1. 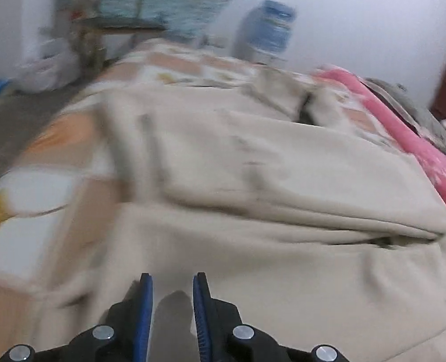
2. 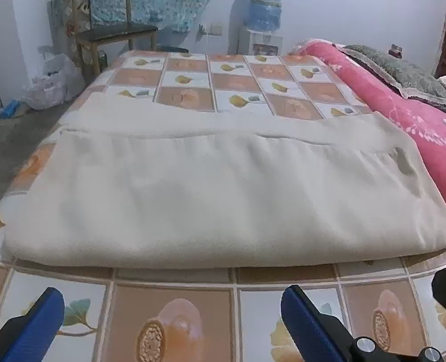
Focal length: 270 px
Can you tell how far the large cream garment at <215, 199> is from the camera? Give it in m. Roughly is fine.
Roughly 0.23 m.

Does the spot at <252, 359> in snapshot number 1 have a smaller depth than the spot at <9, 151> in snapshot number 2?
Yes.

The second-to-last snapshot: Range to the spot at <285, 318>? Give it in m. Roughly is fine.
Roughly 0.13 m.

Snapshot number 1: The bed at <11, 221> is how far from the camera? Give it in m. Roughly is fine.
Roughly 0.13 m.

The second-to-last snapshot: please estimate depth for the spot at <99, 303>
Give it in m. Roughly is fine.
Roughly 0.11 m.

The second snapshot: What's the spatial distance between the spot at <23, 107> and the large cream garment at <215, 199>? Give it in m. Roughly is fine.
Roughly 1.79 m.

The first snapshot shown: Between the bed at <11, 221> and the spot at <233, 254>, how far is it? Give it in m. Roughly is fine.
Roughly 0.14 m.

